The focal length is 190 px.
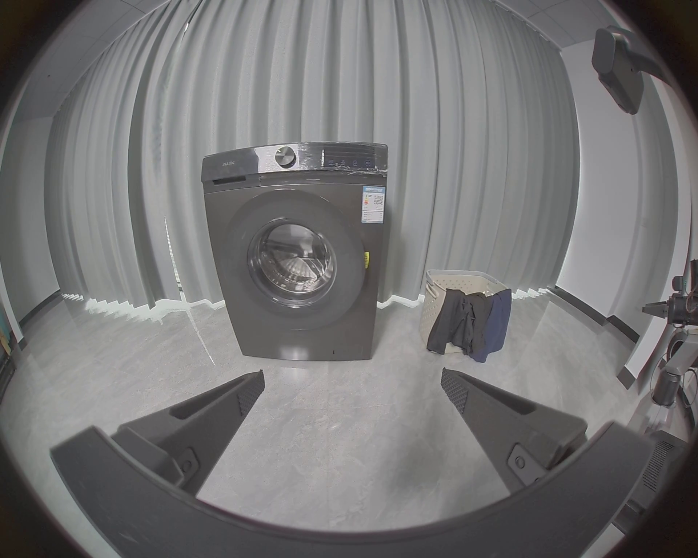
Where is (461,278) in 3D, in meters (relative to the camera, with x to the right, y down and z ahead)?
(0.610, -0.003, 0.930)

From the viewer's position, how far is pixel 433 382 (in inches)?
27.27

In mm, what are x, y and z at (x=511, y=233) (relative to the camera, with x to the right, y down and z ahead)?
(1249, -348, 1151)

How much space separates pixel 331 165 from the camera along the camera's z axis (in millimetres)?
482

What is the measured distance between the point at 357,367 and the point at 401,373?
19.3 centimetres

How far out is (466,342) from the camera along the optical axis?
699 mm

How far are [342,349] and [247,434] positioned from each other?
0.481 m

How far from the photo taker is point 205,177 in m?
0.463

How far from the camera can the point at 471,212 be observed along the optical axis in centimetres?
108.3

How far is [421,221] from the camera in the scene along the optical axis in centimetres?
108.7

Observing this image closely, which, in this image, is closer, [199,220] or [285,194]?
[285,194]

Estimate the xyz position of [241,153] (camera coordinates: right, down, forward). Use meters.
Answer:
(-0.321, -0.375, 0.454)

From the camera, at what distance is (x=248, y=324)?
2.284 ft

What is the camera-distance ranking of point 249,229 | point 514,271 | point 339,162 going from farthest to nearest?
1. point 514,271
2. point 249,229
3. point 339,162

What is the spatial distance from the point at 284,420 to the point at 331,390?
210 mm

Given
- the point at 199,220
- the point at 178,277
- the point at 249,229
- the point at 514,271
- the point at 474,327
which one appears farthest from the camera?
the point at 514,271

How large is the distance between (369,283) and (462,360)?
63.3 cm

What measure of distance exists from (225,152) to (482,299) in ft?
3.544

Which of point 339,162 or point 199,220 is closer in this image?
point 339,162

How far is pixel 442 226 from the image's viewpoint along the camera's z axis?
3.666 feet

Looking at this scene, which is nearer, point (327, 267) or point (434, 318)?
point (327, 267)

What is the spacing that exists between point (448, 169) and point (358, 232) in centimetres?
88.3

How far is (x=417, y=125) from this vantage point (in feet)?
2.916
